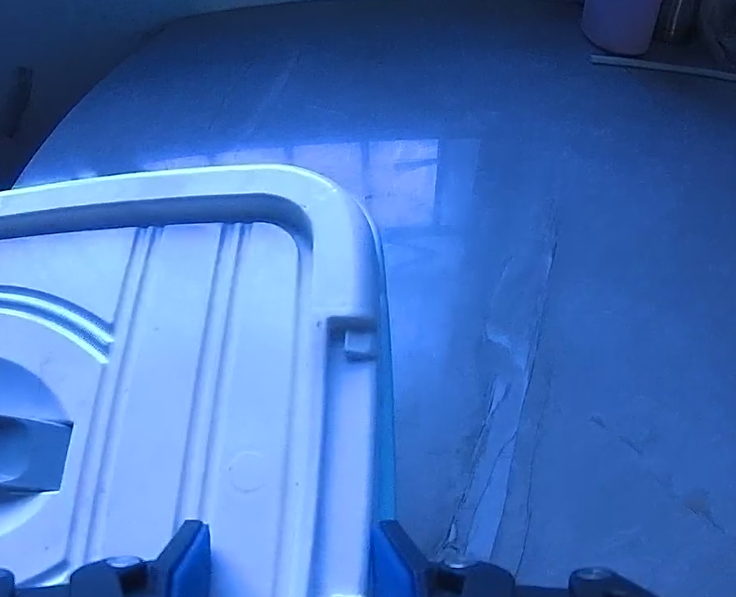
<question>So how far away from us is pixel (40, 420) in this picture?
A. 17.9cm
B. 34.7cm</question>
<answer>A</answer>
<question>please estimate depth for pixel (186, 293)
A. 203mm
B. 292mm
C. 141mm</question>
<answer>A</answer>
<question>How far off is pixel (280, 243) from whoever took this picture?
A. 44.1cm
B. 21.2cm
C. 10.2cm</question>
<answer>B</answer>
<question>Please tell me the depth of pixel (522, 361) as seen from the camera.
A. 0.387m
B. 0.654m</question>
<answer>A</answer>
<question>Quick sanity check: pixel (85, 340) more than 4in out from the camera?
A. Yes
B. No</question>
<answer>A</answer>
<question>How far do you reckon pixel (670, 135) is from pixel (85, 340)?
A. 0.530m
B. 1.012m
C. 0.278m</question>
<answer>A</answer>
